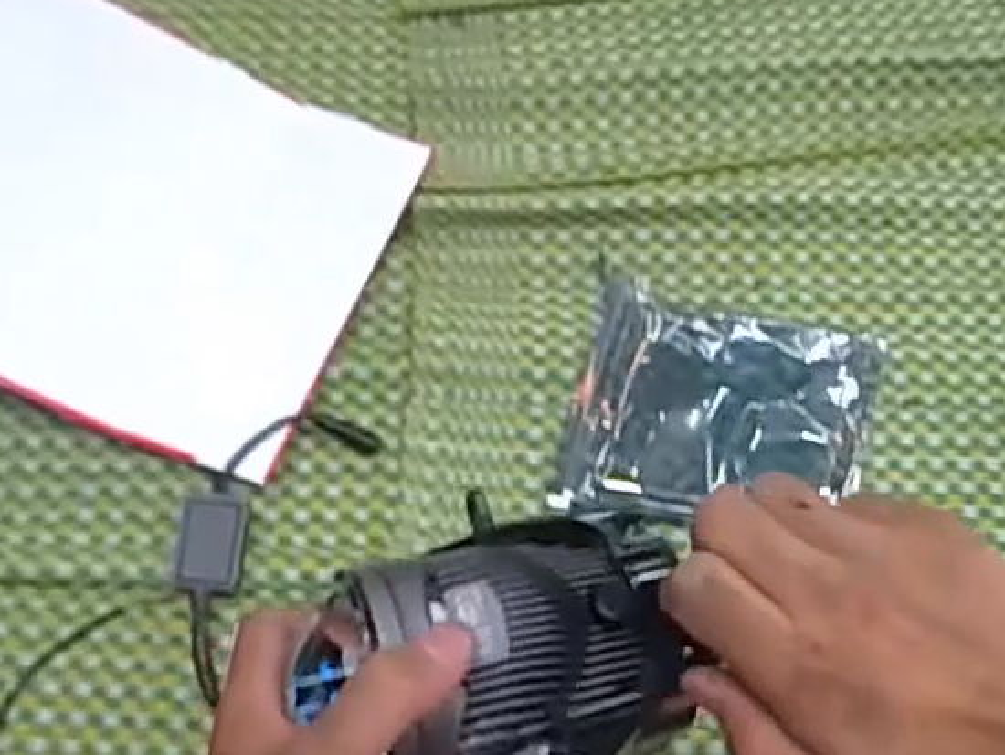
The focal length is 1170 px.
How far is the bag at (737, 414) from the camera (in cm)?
77.1
